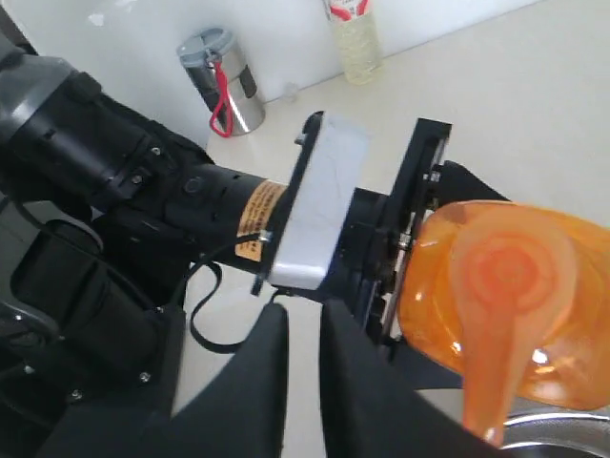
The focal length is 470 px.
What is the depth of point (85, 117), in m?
0.251
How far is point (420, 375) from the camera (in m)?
0.227
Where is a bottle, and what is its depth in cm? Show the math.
Location: (350, 16)
Endpoints: (337, 44), (376, 33)
Span in pixels = sqrt((376 - 337)^2 + (44 - 33)^2) = 41 px
Real span: about 5.7 cm
Distance from the camera = focal length * real span / span in pixels = 470 * 5.7 / 41 = 65.3 cm
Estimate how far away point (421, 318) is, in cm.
21.2
